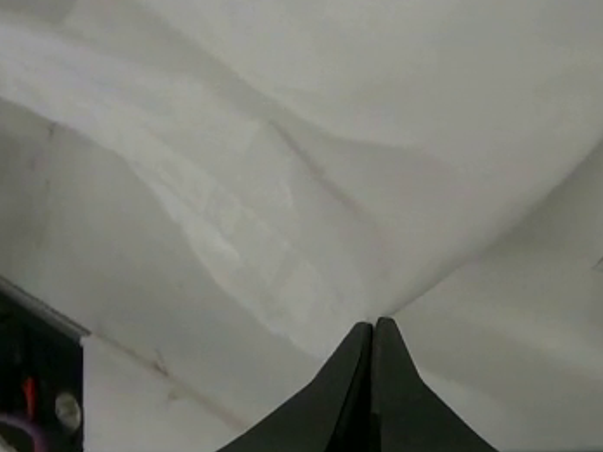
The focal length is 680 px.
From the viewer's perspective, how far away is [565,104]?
197 millimetres

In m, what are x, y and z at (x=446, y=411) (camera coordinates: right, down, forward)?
(0.020, 0.026, 0.093)

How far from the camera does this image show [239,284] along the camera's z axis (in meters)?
0.302

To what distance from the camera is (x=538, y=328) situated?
8.16 inches

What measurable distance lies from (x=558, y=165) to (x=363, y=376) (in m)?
0.120

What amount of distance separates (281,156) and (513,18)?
0.364 ft

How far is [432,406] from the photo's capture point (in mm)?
94

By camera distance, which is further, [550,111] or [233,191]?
[233,191]

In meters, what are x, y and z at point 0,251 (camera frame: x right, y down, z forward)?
(-0.216, 0.019, 0.528)

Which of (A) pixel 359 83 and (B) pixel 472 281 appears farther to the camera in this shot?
(A) pixel 359 83

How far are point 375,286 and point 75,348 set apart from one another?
0.818 feet

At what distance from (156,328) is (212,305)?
0.054 meters

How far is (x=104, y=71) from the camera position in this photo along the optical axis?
1.077 feet

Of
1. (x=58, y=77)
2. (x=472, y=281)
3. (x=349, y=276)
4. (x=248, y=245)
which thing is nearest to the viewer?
(x=472, y=281)

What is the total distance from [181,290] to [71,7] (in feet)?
0.626

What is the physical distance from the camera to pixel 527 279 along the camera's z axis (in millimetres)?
209

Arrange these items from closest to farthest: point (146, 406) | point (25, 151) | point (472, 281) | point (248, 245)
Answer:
point (472, 281) → point (248, 245) → point (146, 406) → point (25, 151)

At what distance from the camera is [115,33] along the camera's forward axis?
39.1 cm

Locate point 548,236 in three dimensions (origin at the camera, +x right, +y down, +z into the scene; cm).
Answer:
(7.6, 0.3, 20.3)

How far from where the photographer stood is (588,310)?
194 mm

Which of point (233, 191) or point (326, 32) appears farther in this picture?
point (233, 191)

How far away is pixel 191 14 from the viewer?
338 mm
